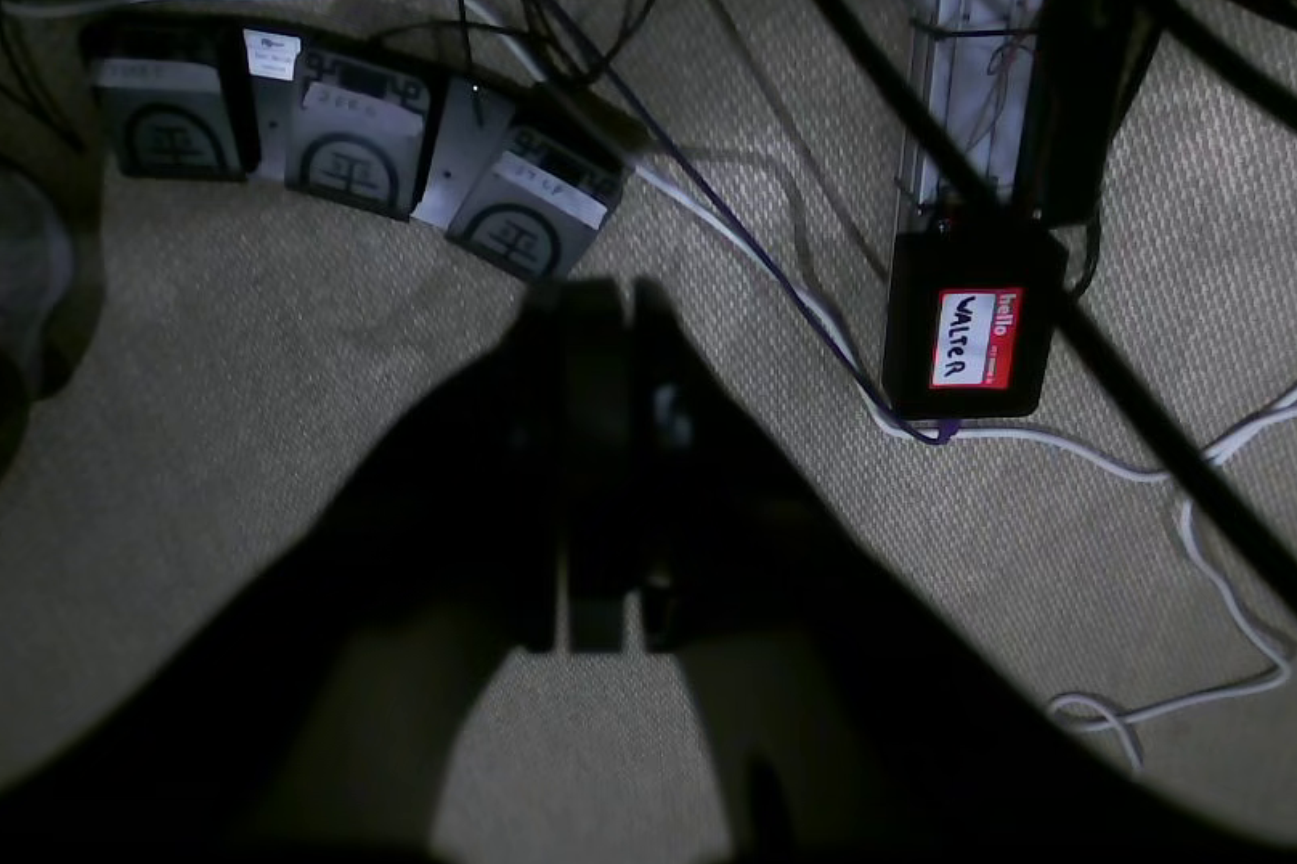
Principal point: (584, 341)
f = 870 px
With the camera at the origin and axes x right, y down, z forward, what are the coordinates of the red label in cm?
24.1, -0.3, 53.9
